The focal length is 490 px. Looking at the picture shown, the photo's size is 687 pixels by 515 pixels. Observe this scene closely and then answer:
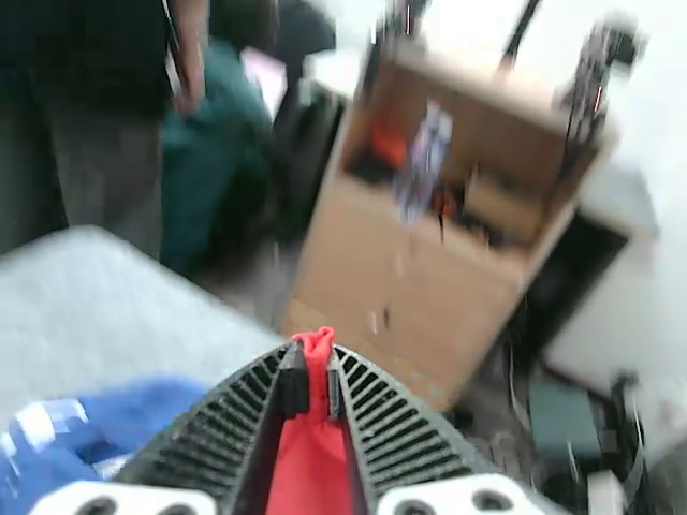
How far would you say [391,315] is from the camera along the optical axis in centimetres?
142.2

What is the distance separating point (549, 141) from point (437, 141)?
290 millimetres

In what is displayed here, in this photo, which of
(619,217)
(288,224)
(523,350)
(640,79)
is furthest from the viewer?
(288,224)

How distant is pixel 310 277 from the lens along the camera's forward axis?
1.486m

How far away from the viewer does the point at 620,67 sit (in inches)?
43.29

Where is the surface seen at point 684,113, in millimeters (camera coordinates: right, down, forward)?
(1104, -440, 1529)

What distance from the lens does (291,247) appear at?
213.1 cm

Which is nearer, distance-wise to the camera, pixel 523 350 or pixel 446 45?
pixel 446 45

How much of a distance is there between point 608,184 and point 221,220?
127.4cm

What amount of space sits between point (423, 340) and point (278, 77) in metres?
1.047

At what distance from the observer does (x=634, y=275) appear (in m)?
1.678

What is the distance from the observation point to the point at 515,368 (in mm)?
1859

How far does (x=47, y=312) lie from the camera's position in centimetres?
51.5

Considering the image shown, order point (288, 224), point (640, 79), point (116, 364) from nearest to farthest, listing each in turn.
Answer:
point (116, 364)
point (640, 79)
point (288, 224)

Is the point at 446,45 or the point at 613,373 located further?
the point at 613,373

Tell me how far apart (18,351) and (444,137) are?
42.14 inches

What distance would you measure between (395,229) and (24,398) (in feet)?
3.243

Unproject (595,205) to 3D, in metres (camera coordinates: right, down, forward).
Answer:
(0.751, -0.137, 1.404)

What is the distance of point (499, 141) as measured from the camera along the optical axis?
1.326 m

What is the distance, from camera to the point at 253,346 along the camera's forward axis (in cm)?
55.9

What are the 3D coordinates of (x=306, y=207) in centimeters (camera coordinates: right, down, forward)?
(-10.5, -18.5, 197.4)

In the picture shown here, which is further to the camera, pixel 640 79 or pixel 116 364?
pixel 640 79

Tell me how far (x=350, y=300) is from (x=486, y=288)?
0.401 m
